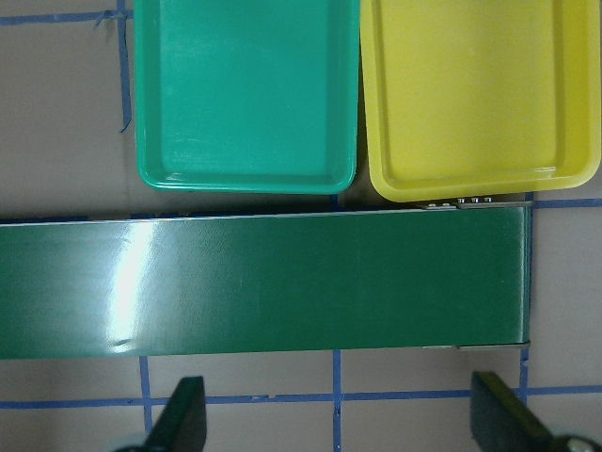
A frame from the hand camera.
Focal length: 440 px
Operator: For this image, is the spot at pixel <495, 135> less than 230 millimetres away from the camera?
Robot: no
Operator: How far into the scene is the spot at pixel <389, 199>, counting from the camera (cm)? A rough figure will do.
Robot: 50 centimetres
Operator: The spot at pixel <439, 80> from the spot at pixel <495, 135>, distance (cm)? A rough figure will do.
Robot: 9 centimetres
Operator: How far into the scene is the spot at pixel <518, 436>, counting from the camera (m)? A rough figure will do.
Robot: 0.11 metres
